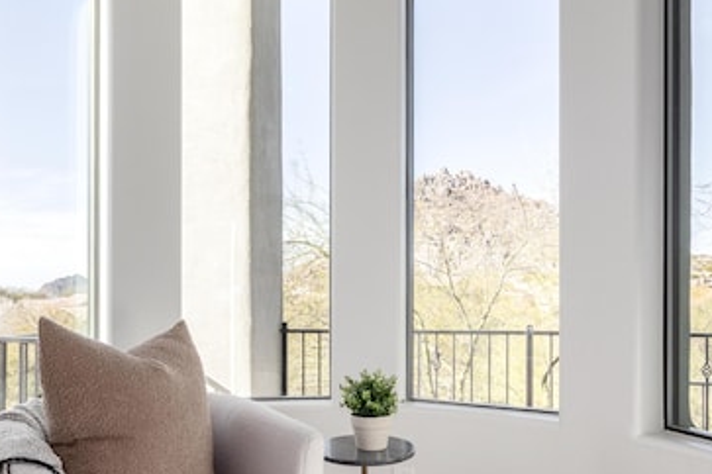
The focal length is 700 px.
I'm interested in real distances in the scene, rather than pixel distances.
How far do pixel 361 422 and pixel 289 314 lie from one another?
0.77m

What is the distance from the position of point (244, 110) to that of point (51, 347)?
4.63 ft

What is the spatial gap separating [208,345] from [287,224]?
57 cm

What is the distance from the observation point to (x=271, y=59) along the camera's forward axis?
112 inches

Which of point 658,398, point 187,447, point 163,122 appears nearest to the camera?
point 187,447

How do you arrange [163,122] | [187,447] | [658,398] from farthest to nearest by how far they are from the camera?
[163,122]
[658,398]
[187,447]

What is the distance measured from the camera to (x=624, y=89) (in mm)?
2197

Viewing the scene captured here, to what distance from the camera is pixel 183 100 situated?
269cm

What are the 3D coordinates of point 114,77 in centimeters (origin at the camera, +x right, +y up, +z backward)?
(-85, 55, -248)

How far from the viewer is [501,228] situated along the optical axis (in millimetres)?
2615

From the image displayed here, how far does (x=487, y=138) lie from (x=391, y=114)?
37 cm

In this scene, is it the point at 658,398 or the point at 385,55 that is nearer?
the point at 658,398

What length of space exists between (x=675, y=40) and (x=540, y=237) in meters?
0.73

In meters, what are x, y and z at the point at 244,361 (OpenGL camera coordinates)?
(-0.44, -0.49, -2.71)

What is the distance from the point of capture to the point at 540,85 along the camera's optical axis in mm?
2568

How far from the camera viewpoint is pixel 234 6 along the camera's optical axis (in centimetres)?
283

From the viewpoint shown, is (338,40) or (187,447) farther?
(338,40)

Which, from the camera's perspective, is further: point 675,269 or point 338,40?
point 338,40

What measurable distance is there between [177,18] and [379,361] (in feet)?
4.75

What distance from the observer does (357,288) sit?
2625mm

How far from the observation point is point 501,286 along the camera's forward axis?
8.49 ft

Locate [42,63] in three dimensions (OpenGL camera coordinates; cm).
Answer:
(-107, 59, -241)

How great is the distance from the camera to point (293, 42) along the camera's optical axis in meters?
2.85
